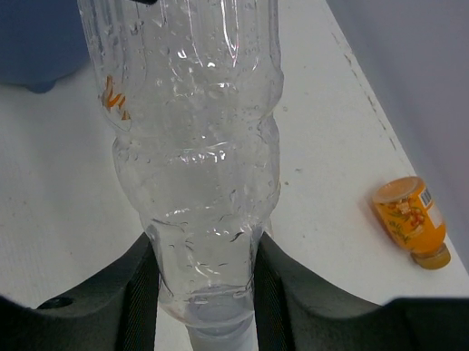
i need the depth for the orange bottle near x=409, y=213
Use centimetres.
I'd say 42.7 centimetres.

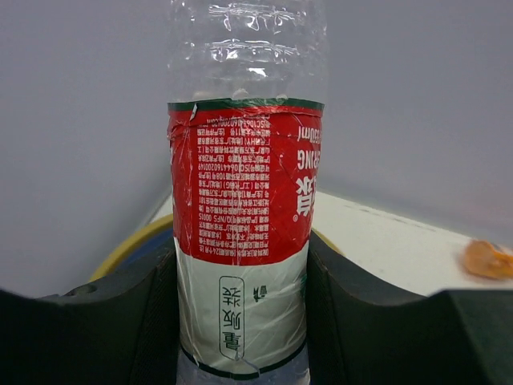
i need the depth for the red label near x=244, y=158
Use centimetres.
I'd say 9.1 centimetres.

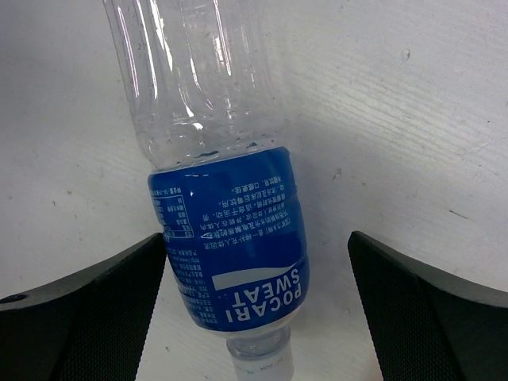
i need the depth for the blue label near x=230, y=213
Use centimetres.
I'd say 11.7 centimetres.

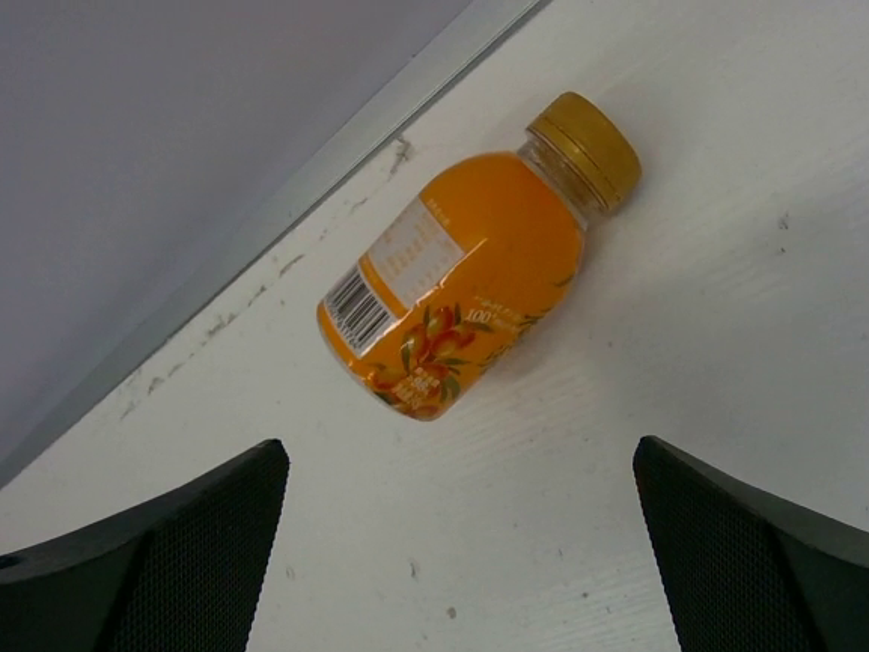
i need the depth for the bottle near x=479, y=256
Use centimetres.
I'd say 18.6 centimetres.

